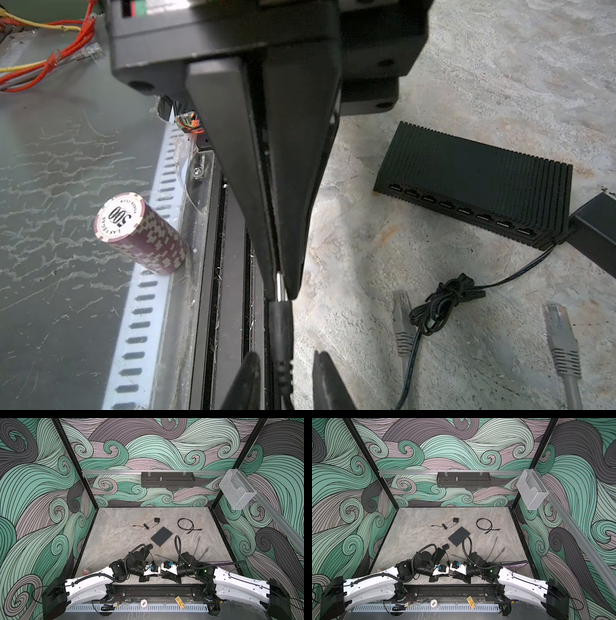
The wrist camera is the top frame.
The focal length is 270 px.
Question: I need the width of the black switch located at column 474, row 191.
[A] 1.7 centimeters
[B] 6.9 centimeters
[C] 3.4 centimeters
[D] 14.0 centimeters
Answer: B

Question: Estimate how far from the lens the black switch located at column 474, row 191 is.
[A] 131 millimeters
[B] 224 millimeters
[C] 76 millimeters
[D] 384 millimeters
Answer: B

